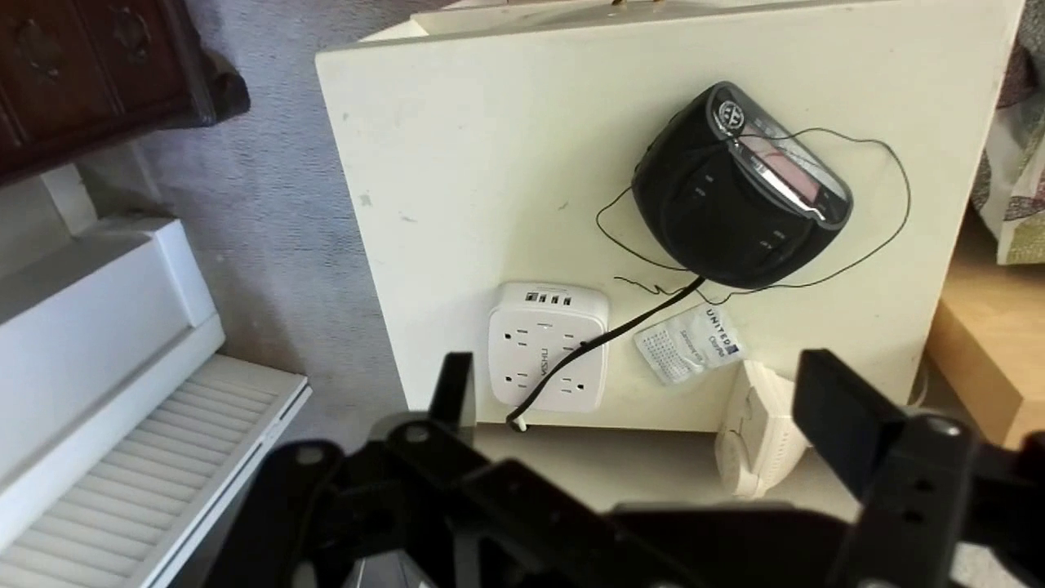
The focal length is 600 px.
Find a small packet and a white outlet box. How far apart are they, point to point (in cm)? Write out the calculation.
Small packet: at (692, 346), depth ≈ 51.1 cm
White outlet box: at (526, 324), depth ≈ 48.3 cm
Offset across the image ≈ 14.3 cm
Depth offset = 51.1 - 48.3 = 2.8 cm
Total distance = √(offset across the image² + depth offset²) = √(14.3² + 2.8²) = 14.6 cm
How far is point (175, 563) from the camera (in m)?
1.174
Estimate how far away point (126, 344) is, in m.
1.322
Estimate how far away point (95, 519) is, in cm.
119.1
